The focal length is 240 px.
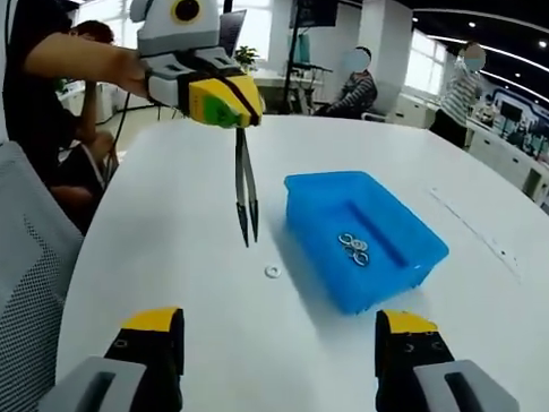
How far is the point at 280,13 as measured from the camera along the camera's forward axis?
3233 mm

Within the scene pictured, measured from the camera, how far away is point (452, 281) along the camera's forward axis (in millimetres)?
221

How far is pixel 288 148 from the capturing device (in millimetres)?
494

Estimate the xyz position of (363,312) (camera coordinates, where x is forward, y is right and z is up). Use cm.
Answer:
(19.2, 8.1, -9.8)

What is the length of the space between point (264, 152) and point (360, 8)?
495.4 centimetres

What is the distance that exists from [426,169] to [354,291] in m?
0.485

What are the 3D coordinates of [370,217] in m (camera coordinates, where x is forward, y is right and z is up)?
(0.300, 0.128, -0.016)

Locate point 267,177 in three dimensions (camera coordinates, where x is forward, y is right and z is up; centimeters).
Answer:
(38.6, -1.1, 4.7)

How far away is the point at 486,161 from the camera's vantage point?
1675 millimetres

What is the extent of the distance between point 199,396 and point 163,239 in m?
0.174

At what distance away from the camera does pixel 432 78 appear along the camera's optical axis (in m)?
3.951

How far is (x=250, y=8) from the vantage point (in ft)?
10.142

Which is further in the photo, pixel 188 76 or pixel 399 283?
pixel 399 283

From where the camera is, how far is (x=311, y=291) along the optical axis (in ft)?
0.695

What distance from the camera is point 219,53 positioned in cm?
18.8

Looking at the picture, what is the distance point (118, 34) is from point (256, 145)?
4.586 m

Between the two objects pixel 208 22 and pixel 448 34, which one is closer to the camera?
pixel 208 22

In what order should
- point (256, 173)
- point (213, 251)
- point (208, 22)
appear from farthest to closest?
point (256, 173) > point (213, 251) > point (208, 22)

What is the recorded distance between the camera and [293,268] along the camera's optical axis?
0.234 metres

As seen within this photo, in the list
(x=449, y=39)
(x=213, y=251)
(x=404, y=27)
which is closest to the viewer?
(x=213, y=251)

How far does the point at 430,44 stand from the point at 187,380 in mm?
6152

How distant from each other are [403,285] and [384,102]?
2.337 meters

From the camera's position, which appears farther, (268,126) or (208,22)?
(268,126)
